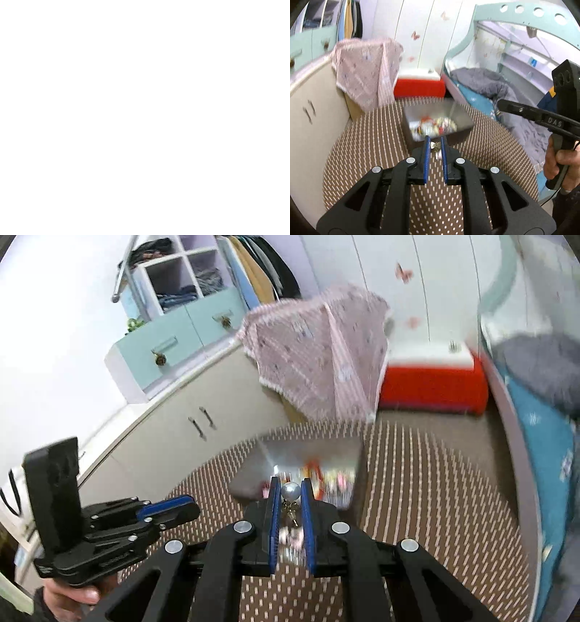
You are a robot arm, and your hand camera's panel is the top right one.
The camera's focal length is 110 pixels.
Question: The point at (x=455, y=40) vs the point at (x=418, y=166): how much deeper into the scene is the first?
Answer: ~1.317 metres

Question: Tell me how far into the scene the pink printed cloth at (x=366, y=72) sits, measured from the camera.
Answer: ~0.730 metres

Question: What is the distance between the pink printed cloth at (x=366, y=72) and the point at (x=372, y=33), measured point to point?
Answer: ~0.815 metres

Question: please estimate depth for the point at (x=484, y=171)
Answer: ~0.070 metres

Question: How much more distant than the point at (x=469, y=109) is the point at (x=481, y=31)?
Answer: ~0.945 metres

